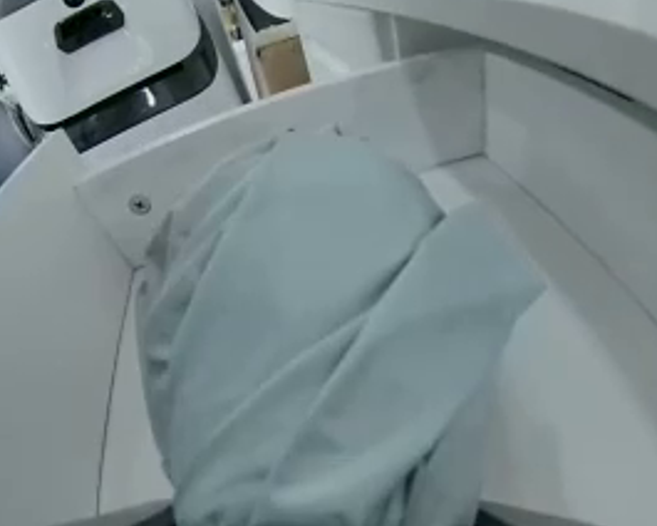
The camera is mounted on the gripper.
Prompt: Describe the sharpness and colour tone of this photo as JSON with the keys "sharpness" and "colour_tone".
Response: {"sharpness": "slightly soft", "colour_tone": "cool and muted"}

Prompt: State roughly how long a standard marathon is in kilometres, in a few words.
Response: About 42 kilometres

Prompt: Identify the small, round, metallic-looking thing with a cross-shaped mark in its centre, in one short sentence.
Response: It is a screw head set in a white panel.

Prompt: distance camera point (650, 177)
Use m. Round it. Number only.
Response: 0.13

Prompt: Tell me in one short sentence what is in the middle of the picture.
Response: It is a bundled piece of pale blue-grey fabric.

